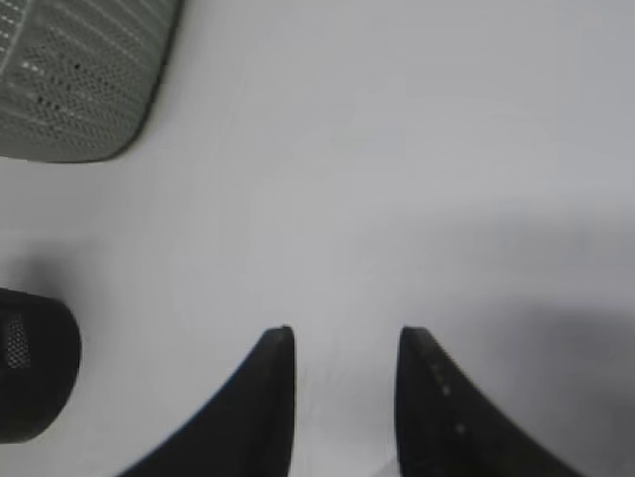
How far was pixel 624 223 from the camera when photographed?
207mm

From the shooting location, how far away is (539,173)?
0.225 metres

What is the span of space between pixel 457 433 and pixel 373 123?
0.667ft

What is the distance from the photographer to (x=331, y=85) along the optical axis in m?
0.284

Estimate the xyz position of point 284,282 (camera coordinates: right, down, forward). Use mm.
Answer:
(-15, 20, 271)

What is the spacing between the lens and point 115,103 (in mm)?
328

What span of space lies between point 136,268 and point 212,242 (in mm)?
51

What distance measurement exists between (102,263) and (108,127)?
0.077 meters

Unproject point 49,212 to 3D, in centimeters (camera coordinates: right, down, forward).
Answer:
(-16.7, -1.6, 36.7)

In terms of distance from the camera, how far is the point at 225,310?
11.15 inches

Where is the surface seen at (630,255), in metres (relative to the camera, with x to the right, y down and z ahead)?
(0.110, 0.006, 0.203)

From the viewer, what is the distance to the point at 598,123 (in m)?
0.218

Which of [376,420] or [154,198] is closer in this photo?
[376,420]

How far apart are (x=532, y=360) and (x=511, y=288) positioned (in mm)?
27

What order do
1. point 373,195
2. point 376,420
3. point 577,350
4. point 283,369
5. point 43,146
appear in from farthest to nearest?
1. point 43,146
2. point 373,195
3. point 376,420
4. point 577,350
5. point 283,369

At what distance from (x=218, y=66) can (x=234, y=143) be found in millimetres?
52

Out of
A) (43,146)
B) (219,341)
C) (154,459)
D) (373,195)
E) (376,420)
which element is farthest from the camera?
(43,146)

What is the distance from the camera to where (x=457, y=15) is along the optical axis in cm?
25.8

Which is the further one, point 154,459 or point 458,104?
point 458,104

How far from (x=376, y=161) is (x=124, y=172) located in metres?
0.161

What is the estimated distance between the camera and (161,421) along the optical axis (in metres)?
0.286

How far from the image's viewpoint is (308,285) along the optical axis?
0.866 feet

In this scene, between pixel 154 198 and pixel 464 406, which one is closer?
pixel 464 406
